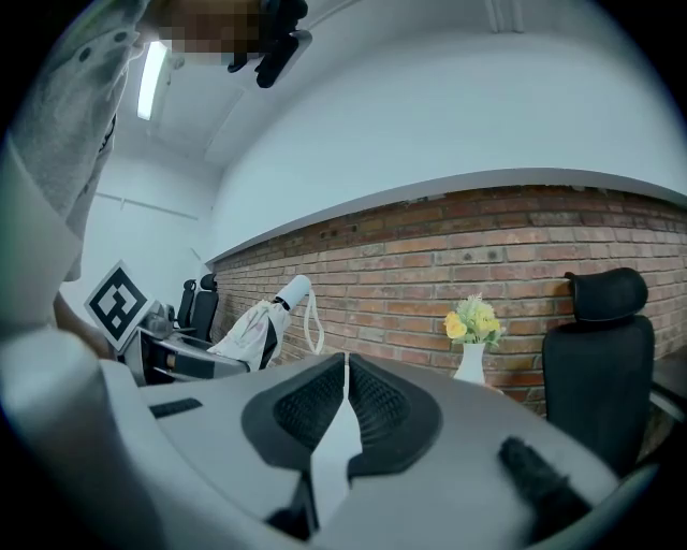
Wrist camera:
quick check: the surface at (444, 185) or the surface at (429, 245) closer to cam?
The surface at (444, 185) is nearer the lens.
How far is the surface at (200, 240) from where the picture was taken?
2075 mm, roughly.
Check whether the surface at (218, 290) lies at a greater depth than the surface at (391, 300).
yes
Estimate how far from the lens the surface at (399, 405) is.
It's 59 mm away.
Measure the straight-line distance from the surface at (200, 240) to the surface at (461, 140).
Around 3203 mm, point to point.
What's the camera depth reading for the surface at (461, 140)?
Roughly 378 mm.
